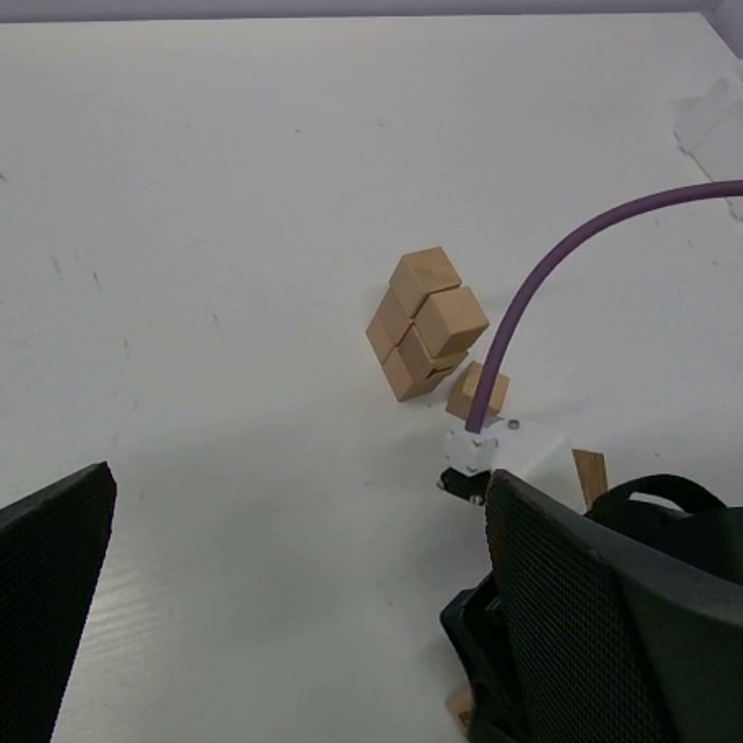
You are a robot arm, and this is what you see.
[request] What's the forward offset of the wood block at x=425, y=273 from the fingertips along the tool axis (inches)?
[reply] 9.2 in.
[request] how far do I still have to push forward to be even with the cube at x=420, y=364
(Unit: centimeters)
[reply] 20.6 cm.
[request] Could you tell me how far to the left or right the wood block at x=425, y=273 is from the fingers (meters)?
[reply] 0.067 m right.
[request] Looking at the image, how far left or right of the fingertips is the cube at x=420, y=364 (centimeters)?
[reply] 6.7 cm right.
